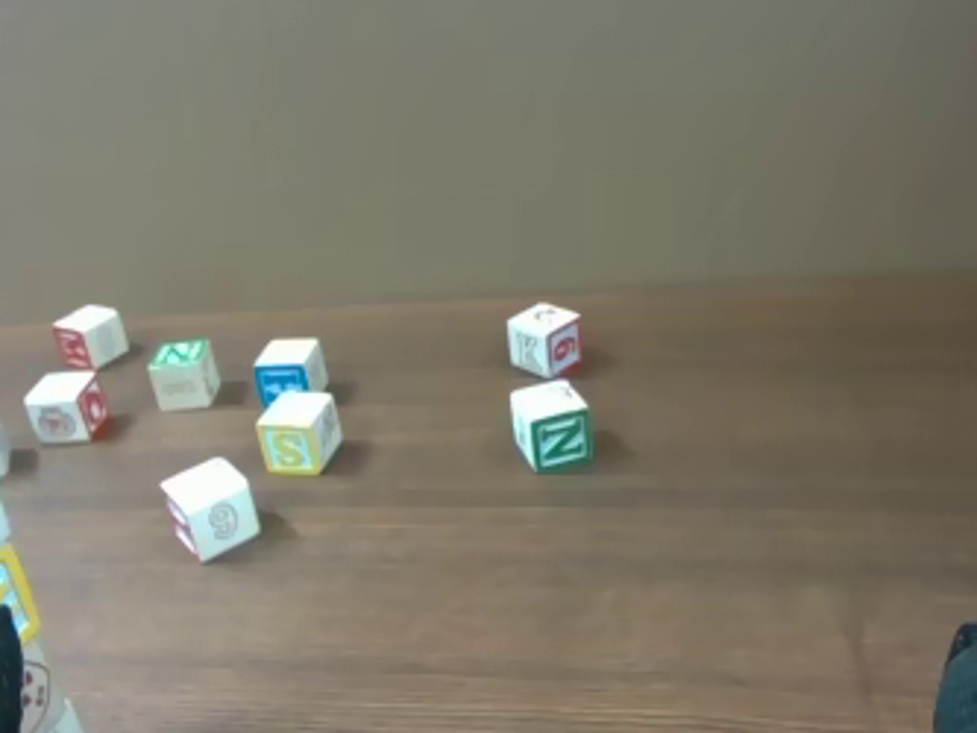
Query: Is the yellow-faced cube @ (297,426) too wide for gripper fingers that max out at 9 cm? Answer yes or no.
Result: no
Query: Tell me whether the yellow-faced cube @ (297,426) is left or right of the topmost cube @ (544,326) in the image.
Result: left
